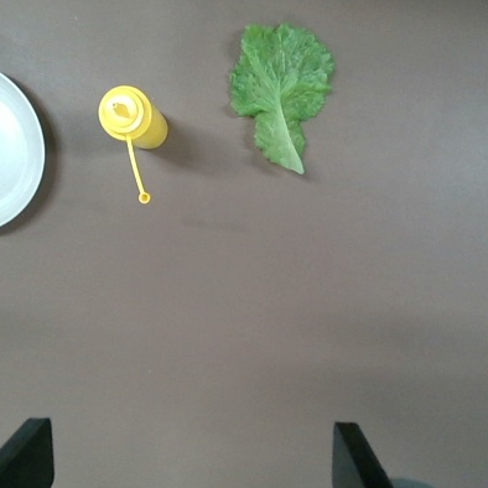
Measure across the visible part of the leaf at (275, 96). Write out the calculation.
Physical size ≈ 14.1 cm
Endpoints: (259, 146), (298, 28)
Apparent size = sqrt((298 - 259)^2 + (146 - 28)^2) = 124 px
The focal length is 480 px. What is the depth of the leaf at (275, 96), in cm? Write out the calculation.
Depth = focal length * physical size / apparent size = 480 * 14.1 / 124 = 54.6 cm
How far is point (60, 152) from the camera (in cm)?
57.3
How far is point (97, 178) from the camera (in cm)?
57.8
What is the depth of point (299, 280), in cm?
59.7
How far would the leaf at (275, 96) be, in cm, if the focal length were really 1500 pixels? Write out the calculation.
Depth = focal length * physical size / apparent size = 1500 * 14.1 / 124 = 170.6 cm
